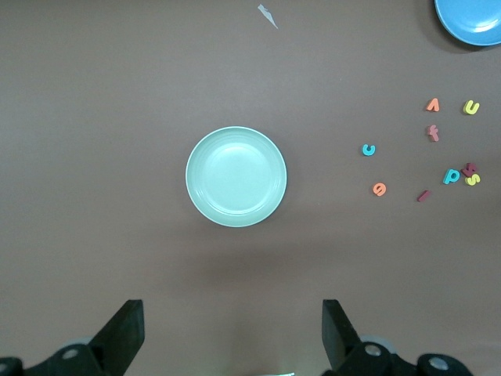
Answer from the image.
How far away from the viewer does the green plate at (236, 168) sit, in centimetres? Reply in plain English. The camera sees the green plate at (236, 168) at a depth of 61 centimetres.
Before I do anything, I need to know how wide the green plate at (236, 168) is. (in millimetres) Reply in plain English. To fit around the green plate at (236, 168), the fingers should spread 196 millimetres.
